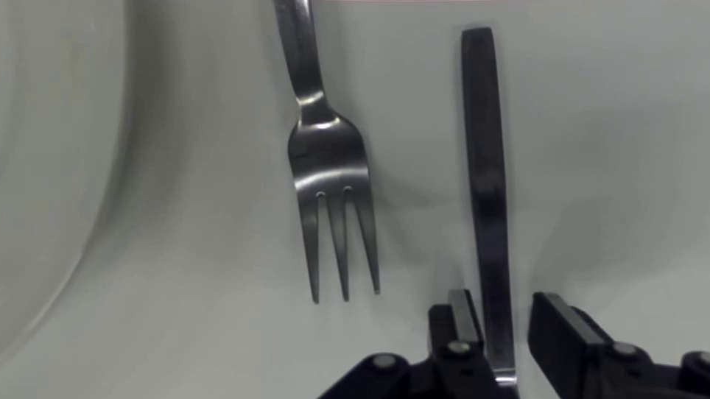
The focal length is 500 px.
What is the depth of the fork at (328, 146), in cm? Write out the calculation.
Actual span ≈ 2.5 cm
Endpoints: (288, 154), (363, 141)
Apparent span = √((363 − 288)² + (154 − 141)²) = 76 px
Distance = focal length × actual span / apparent span = 500 × 2.5 / 76 = 16.4 cm
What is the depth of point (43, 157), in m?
0.150
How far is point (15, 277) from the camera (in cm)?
15.2
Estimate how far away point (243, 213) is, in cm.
16.9
